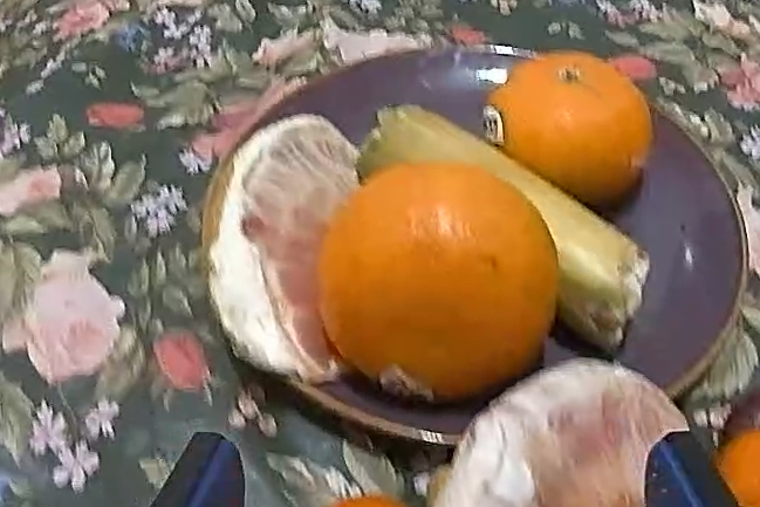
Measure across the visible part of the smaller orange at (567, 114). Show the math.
Physical size ~ 6.0 cm
Edge pixels: (507, 77), (644, 163)
Size in pixels = sqrt((644 - 507)**2 + (163 - 77)**2) = 162 px
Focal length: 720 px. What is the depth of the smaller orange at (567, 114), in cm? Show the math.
Depth = focal length * physical size / size in pixels = 720 * 6.0 / 162 = 26.7 cm
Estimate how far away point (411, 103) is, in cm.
30.4
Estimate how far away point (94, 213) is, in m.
0.254
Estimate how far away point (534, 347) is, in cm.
19.6
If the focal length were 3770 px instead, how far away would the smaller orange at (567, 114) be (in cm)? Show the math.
Depth = focal length * physical size / size in pixels = 3770 * 6.0 / 162 = 139.6 cm
